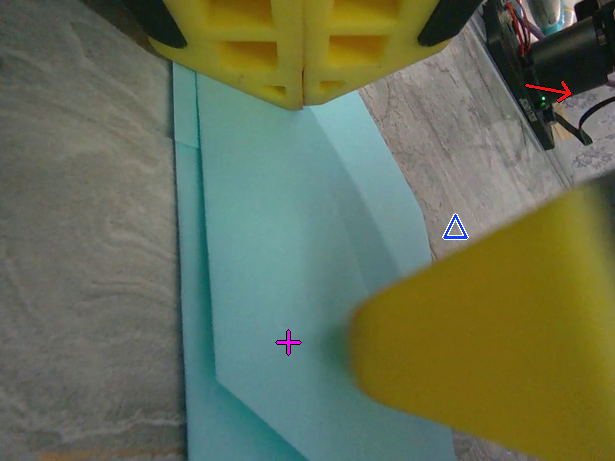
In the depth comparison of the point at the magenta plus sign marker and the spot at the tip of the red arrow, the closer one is the point at the magenta plus sign marker.
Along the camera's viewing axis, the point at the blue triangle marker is 16 centimeters out.
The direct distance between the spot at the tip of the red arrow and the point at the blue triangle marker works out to 29 centimeters.
